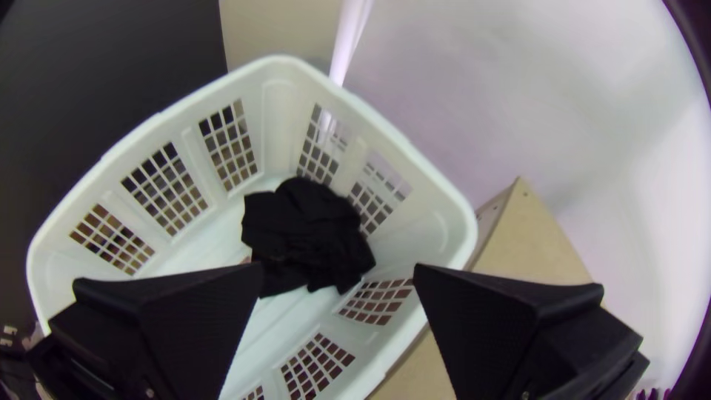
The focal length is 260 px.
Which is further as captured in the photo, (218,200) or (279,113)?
(218,200)

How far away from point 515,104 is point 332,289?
0.47 meters

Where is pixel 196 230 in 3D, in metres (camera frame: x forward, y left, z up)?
(0.462, 0.287, -0.053)

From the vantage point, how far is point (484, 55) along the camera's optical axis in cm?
30.3

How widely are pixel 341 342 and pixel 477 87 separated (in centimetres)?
44.7

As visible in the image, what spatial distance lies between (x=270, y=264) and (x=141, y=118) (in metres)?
0.84

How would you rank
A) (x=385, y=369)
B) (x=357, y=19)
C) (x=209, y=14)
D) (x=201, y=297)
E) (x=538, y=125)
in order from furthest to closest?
(x=209, y=14) > (x=357, y=19) > (x=538, y=125) > (x=385, y=369) > (x=201, y=297)

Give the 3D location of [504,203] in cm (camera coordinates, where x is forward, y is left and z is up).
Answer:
(31.8, -24.5, 0.2)

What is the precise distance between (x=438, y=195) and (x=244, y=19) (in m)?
0.76

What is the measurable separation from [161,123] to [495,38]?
19.39 inches

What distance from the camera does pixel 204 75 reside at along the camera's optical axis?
0.84 metres

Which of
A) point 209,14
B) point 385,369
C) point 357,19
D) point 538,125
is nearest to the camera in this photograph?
point 385,369

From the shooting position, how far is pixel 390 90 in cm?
48.9

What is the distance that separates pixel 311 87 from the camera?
14.16 inches

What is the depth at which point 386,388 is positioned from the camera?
0.643ft

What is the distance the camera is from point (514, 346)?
4.5cm

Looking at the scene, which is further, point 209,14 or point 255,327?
point 209,14

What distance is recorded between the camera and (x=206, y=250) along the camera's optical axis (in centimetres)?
46.2

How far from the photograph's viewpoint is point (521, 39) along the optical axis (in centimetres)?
23.9

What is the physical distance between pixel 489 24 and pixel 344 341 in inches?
19.60

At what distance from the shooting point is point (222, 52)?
80.9 centimetres

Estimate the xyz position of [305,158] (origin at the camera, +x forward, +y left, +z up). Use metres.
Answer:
(0.479, 0.061, 0.087)

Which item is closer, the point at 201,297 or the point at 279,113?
the point at 201,297
